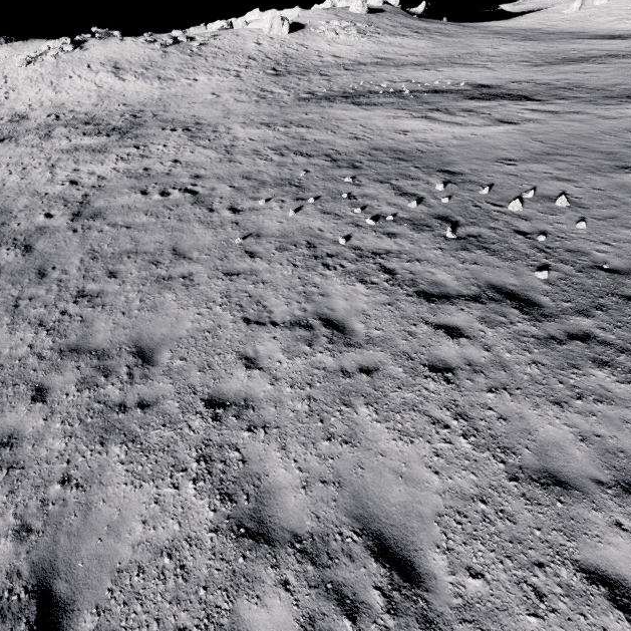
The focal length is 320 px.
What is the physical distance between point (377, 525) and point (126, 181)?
1729 cm

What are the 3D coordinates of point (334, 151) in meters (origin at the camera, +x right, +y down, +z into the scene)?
(0.96, -8.13, 16.00)

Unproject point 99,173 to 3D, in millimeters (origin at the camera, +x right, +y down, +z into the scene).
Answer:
(-10966, -7251, 16371)

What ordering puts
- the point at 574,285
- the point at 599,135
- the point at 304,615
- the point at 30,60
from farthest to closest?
the point at 30,60 > the point at 599,135 > the point at 574,285 > the point at 304,615

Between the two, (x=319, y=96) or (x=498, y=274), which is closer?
(x=498, y=274)

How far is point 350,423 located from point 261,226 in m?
7.67

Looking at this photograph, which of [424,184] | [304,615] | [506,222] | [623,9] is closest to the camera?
[304,615]

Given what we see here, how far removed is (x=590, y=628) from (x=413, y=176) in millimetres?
13139

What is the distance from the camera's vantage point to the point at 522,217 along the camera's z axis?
9808mm

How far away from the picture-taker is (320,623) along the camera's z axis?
3504 mm

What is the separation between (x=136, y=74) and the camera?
36.9 meters

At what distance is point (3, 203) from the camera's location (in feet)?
47.7

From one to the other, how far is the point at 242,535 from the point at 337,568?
1.28 meters

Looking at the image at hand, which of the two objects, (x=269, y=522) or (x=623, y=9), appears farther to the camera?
(x=623, y=9)

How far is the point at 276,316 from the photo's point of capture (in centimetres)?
735

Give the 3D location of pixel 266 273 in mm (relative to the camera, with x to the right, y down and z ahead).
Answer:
(-1319, -1136, 8669)

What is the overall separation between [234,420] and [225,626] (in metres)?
2.55

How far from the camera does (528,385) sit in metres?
5.47

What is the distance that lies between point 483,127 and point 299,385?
1860 centimetres

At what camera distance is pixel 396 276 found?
8092mm

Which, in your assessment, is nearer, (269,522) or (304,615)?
(304,615)

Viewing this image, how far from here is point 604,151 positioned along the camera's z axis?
1331 centimetres

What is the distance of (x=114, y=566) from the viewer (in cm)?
405
